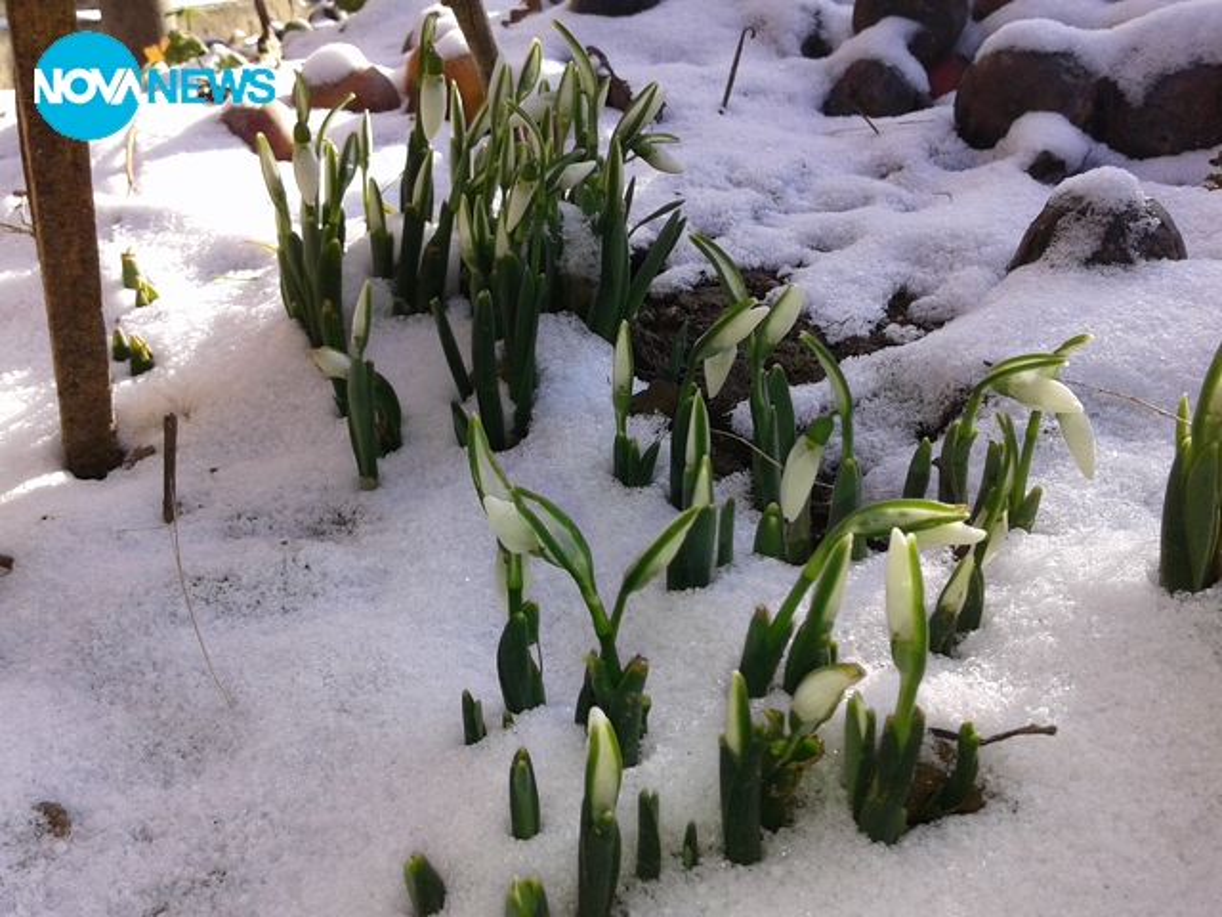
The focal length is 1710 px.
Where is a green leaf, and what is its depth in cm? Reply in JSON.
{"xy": [1201, 514], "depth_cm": 41.4}
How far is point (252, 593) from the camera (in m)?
0.498
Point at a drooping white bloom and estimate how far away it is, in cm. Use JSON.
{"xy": [904, 587], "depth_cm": 35.9}
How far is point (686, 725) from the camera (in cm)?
42.1
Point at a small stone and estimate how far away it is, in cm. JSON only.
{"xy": [1100, 224], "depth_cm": 61.0}
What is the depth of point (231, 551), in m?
0.517
